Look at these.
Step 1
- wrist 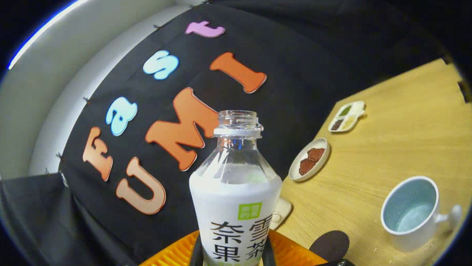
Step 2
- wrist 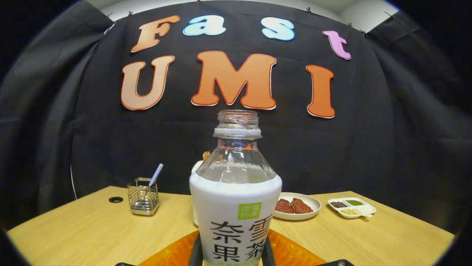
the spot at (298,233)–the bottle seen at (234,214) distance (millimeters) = 346
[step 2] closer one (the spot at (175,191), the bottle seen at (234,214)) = bottle seen at (234,214)
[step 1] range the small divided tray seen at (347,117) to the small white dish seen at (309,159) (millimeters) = 241
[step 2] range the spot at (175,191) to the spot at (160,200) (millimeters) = 163
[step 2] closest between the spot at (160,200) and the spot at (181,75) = spot at (160,200)
